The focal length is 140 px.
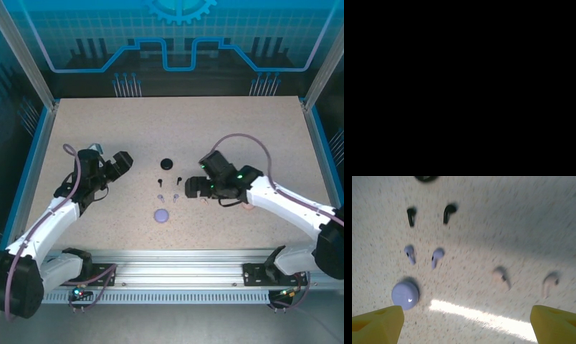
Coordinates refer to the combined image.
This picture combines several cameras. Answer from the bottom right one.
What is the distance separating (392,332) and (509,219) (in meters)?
0.183

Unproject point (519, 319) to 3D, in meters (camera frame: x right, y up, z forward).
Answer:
(0.077, -0.081, 0.191)

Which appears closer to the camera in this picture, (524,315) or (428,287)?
(524,315)

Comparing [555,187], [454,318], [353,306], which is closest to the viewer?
[555,187]

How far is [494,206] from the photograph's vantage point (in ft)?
0.647

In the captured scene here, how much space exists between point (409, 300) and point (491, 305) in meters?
0.133

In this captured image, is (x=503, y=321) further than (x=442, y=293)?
No

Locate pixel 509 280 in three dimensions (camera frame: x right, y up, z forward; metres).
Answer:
(0.064, -0.027, 0.194)

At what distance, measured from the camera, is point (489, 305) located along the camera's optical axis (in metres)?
0.203

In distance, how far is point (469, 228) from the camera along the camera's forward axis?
0.209 meters

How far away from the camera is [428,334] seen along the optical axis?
9.29 inches

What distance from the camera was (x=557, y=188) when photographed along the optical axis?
0.569ft

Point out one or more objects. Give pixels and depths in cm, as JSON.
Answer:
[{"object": "lilac case", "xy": [405, 295], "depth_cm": 22.7}]

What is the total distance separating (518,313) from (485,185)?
19.2 centimetres

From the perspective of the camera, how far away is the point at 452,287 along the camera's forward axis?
0.723ft

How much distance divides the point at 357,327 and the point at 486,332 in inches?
6.97

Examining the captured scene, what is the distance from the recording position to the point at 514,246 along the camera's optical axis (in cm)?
19.1

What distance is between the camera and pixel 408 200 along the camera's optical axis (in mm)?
241
